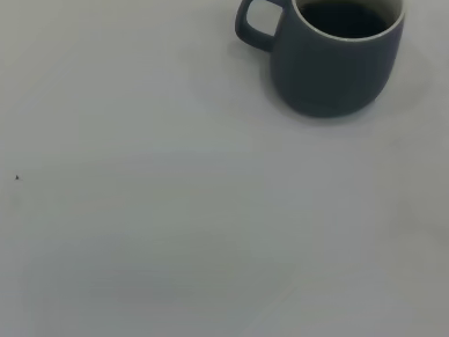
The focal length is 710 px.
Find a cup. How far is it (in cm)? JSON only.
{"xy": [333, 44], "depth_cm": 49.4}
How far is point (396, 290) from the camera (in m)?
0.50
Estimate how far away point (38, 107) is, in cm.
57.7
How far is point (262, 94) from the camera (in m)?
0.58
